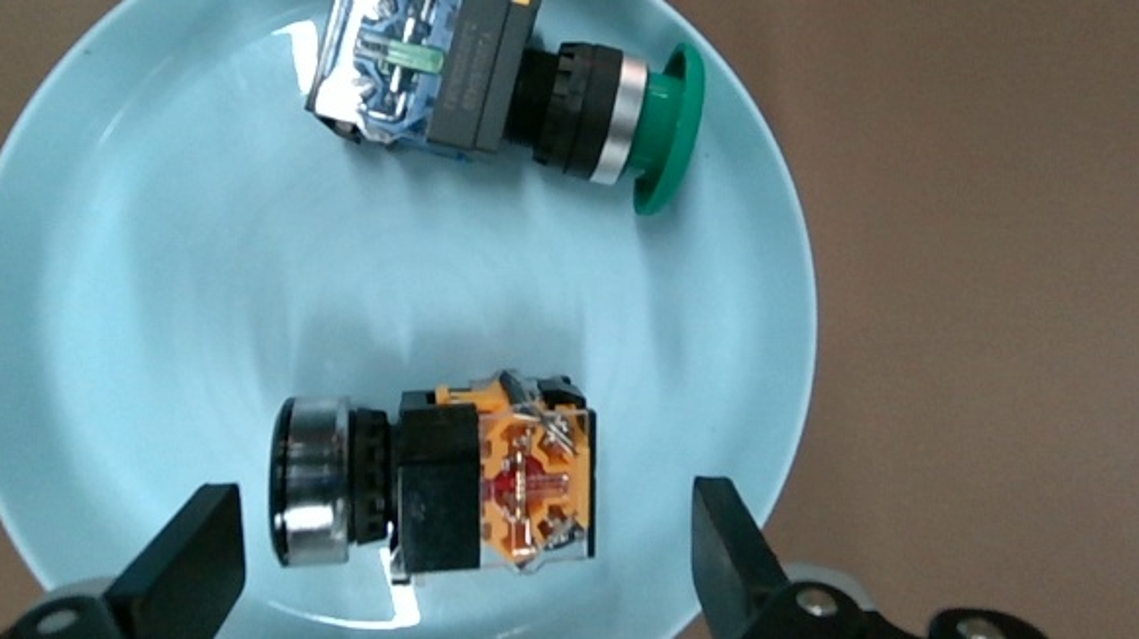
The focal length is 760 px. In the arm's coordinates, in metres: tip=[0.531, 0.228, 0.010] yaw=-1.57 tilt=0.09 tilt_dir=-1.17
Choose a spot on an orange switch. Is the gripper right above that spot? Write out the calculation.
Orange switch: at (438, 483)
Where the gripper would land: (472, 496)
Error right in the image ≈ -0.007 m
Error up in the image ≈ 0.007 m
Image right, in the arm's axes = (cos(yaw), sin(yaw)) = (cos(-1.57), sin(-1.57)) = (0.001, -1.000)
Image up, in the arm's axes = (-sin(yaw), cos(yaw)) = (1.000, 0.001)
Move = error right × image right + error up × image up = -0.007 × (0.001, -1.000) + 0.007 × (1.000, 0.001) = (0.007, 0.007) m
Target = tip + move = (0.531, 0.228) + (0.007, 0.007) = (0.538, 0.235) m
Length of the move = √(0.007² + 0.007²) = 0.010 m
Lined up (within 0.02 m)? 0.010 < 0.02, so yes
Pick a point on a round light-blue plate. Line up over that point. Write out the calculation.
Round light-blue plate: at (104, 298)
Where the gripper would land: (472, 496)
Error right in the image ≈ -0.083 m
Error up in the image ≈ 0.043 m
Image right, in the arm's axes = (cos(yaw), sin(yaw)) = (cos(-1.57), sin(-1.57)) = (0.001, -1.000)
Image up, in the arm's axes = (-sin(yaw), cos(yaw)) = (1.000, 0.001)
Move = error right × image right + error up × image up = -0.083 × (0.001, -1.000) + 0.043 × (1.000, 0.001) = (0.043, 0.083) m
Target = tip + move = (0.531, 0.228) + (0.043, 0.083) = (0.574, 0.311) m
Length of the move = √(0.043² + 0.083²) = 0.093 m
Lined up to begin with (within 0.02 m)? 0.093 ≥ 0.02, so no
